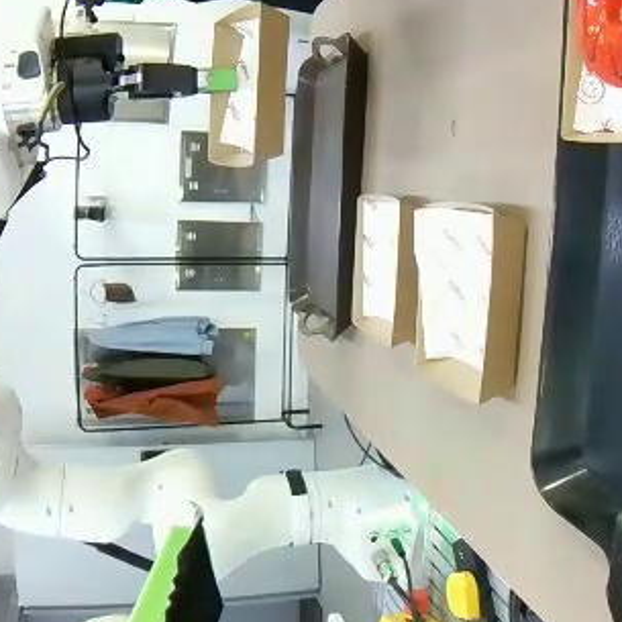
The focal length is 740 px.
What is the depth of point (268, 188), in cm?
447.0
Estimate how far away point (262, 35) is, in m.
0.601
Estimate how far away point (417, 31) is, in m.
0.705
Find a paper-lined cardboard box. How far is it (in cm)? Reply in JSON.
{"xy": [468, 245], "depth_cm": 57.4}
